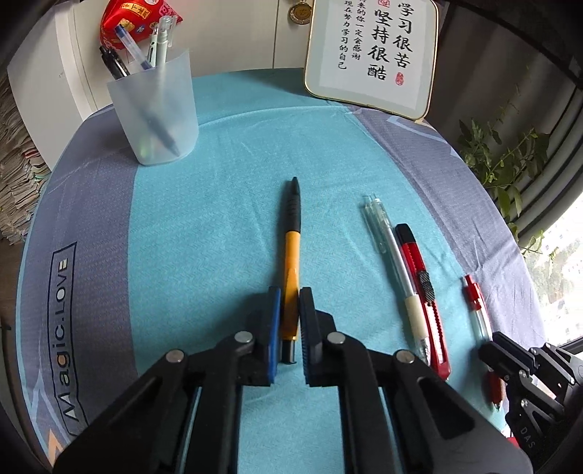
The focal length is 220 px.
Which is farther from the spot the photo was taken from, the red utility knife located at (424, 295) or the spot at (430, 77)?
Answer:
The spot at (430, 77)
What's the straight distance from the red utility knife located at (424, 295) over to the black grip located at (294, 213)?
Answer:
108 millimeters
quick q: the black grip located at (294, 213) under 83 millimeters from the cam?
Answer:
No
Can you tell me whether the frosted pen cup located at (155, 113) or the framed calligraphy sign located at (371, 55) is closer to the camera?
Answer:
The frosted pen cup
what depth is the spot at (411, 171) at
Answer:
207 millimeters
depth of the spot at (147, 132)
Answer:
143 millimeters
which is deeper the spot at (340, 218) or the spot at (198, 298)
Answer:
The spot at (340, 218)
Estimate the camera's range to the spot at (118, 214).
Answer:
145 millimeters
